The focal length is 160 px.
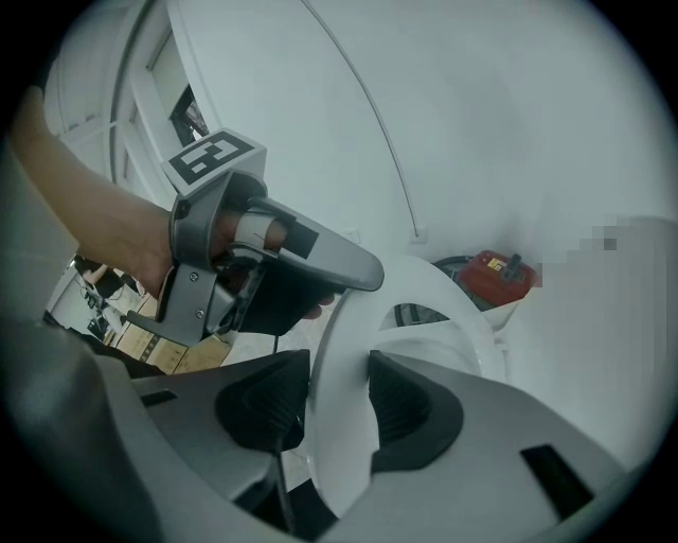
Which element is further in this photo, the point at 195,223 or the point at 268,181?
the point at 268,181

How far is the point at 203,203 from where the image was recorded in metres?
0.070

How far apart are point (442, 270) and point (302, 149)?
845 mm

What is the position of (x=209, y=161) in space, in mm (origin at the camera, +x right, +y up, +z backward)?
(-84, 72, -74)

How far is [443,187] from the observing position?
52.9 cm

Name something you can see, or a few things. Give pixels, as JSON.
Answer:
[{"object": "seat ring", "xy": [424, 293]}]

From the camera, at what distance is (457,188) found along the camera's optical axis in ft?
1.679

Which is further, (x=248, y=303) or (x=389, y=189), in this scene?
(x=389, y=189)

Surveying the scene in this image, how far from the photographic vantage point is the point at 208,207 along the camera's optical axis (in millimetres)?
70

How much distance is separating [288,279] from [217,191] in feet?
0.276

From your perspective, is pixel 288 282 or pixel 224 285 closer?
pixel 224 285

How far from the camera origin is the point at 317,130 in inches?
20.24

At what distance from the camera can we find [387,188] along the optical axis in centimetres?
60.9

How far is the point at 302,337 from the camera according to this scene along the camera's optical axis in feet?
3.076

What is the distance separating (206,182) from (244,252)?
0.158 feet

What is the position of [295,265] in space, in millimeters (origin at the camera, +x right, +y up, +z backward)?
(-26, 4, -89)

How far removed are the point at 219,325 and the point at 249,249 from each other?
0.177 ft

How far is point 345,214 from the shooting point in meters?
0.759
